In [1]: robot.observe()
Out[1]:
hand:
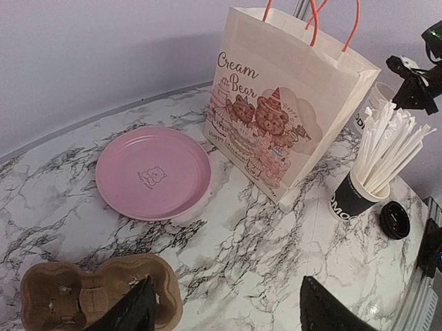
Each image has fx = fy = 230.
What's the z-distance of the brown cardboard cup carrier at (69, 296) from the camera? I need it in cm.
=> 23.9 cm
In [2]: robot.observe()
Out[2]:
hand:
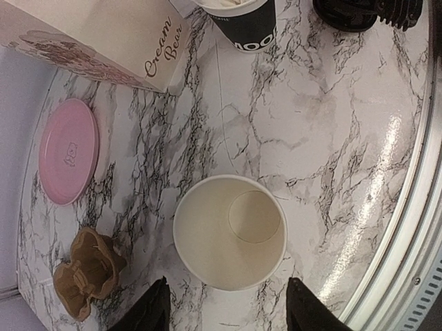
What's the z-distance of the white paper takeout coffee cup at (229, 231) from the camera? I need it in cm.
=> 26.9 cm
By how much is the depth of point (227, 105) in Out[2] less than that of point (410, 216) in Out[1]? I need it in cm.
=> 19.1 cm
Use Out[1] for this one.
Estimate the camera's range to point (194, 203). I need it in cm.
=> 35.7 cm
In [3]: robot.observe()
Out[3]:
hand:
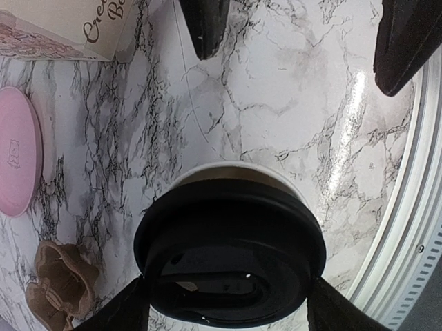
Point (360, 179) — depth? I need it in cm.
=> 20.5 cm
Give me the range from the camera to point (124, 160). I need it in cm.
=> 23.6 cm
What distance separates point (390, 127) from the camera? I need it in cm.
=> 19.5 cm
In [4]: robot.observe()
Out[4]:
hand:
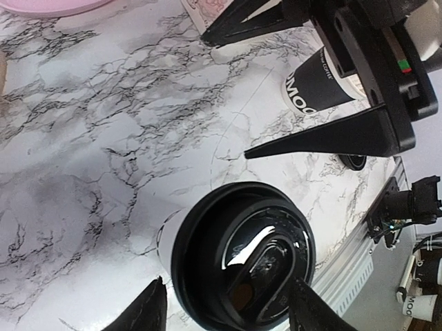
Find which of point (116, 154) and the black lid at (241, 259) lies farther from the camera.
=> point (116, 154)
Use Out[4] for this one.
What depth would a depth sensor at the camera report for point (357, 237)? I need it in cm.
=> 35.6 cm
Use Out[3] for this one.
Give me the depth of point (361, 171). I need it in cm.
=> 20.4 cm
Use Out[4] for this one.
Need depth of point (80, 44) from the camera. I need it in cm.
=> 18.8 cm
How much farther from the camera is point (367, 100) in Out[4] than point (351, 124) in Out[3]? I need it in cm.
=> 27.5 cm
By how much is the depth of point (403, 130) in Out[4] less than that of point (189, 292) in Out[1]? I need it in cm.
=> 21.2 cm
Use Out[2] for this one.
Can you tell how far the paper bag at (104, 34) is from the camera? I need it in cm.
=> 18.5 cm
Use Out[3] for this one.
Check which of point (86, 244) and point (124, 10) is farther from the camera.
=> point (86, 244)
